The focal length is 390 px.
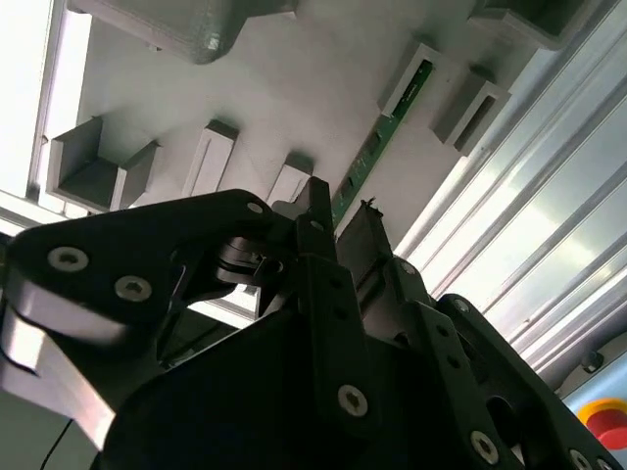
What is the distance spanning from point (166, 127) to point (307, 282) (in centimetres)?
17.1

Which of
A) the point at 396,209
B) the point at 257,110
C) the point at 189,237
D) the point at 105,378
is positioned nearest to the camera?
the point at 105,378

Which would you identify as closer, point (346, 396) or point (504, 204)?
point (346, 396)

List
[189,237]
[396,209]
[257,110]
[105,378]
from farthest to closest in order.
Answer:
[396,209], [257,110], [189,237], [105,378]

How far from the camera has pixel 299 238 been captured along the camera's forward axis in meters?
0.107

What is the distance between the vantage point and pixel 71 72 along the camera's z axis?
8.40 inches

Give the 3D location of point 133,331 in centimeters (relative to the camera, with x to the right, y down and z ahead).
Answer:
(-2.9, 1.6, 6.4)

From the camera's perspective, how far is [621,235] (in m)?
0.251

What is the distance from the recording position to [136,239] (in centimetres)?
8.0

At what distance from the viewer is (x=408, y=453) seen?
66 mm

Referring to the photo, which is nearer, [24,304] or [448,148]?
[24,304]

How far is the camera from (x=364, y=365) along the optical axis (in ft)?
0.235

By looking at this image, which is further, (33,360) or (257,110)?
(257,110)

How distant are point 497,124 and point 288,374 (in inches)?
7.99

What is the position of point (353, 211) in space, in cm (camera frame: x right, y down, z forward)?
(2.6, -1.3, 24.3)

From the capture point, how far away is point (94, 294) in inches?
2.53

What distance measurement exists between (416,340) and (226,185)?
0.174 m

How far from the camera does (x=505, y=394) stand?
0.311ft

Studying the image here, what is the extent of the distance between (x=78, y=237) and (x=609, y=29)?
248mm

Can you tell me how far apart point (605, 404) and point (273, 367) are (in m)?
0.312

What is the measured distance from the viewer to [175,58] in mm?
199

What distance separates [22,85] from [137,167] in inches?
3.44

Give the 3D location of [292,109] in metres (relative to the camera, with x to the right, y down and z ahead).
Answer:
(-0.011, -0.067, 0.210)
